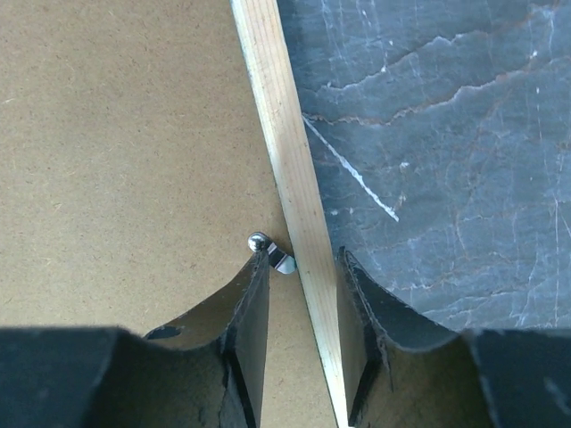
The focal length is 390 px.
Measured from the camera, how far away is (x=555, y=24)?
0.148 m

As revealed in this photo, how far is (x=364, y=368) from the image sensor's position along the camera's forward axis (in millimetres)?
67

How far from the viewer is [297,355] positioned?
174mm

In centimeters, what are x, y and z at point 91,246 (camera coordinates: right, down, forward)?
(-7.5, 1.3, 15.3)

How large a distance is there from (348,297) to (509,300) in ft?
0.403

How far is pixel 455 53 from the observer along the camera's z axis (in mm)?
149

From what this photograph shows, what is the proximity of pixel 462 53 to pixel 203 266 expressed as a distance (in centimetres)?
13.5

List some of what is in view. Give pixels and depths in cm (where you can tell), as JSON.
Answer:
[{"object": "metal clip", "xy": [274, 255]}, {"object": "backing", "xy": [83, 152], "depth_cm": 14.5}]

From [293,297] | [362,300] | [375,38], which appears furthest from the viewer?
[293,297]

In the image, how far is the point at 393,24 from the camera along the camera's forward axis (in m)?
0.145

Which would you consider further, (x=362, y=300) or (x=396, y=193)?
(x=396, y=193)

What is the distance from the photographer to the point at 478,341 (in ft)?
0.105

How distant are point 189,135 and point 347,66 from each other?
0.066 m

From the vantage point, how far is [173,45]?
13.8 cm

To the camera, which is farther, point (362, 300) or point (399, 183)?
point (399, 183)

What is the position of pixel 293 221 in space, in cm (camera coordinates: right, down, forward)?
(0.4, 0.3, 15.3)

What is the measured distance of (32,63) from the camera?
13.9 centimetres

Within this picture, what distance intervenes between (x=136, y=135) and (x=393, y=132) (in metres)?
0.099
